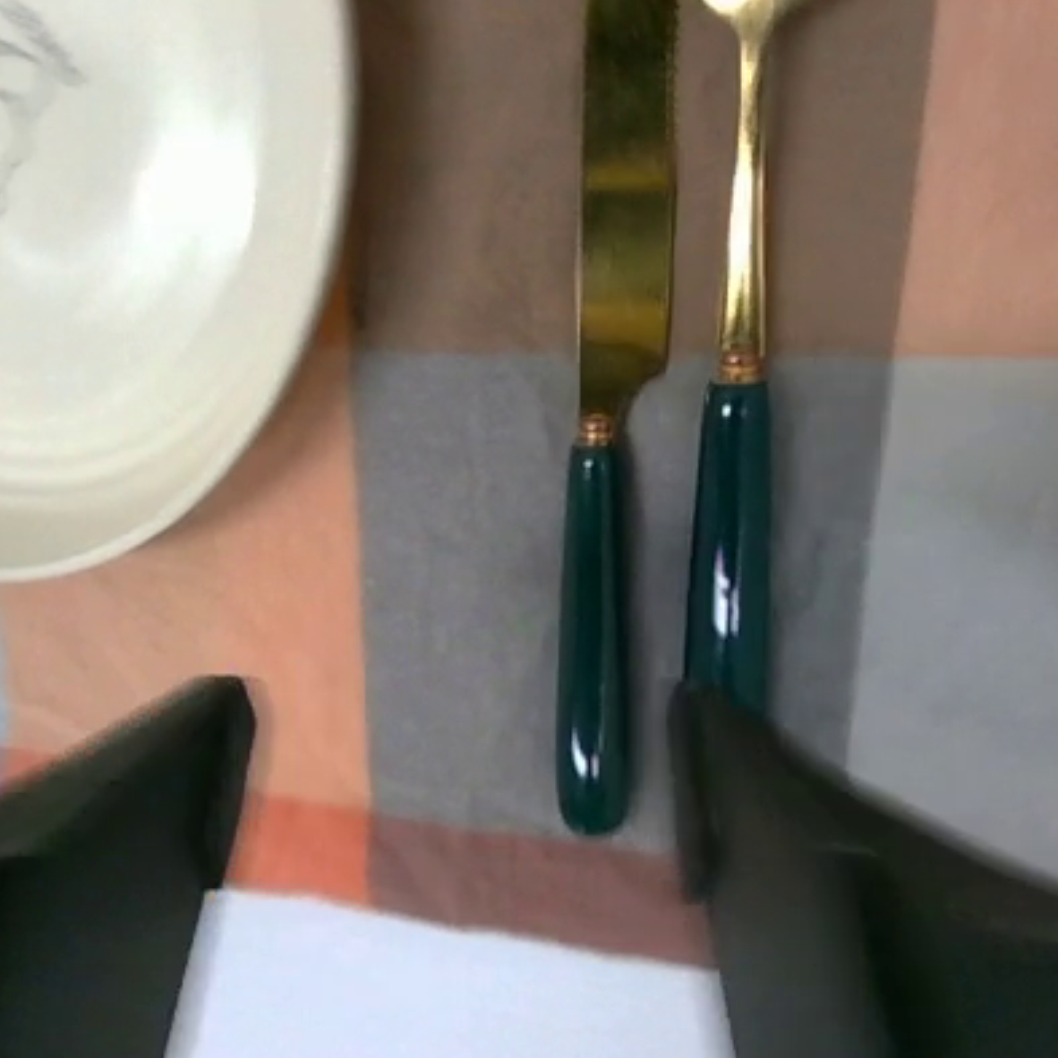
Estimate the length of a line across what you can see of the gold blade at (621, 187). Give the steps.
Physical size ≈ 1.5 cm
Edges: (584, 187), (672, 189)
Apparent size = √((672 − 584)² + (189 − 187)²) = 88 px
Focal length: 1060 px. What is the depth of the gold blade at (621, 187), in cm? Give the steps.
Distance from the camera = focal length × physical size ÷ apparent size = 1060 × 1.5 ÷ 88 = 18.1 cm
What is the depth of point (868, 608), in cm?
18.9
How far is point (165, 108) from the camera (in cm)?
20.2
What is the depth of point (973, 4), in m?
0.156
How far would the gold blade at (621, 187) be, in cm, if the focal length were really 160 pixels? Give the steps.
Distance from the camera = focal length × physical size ÷ apparent size = 160 × 1.5 ÷ 88 = 2.7 cm
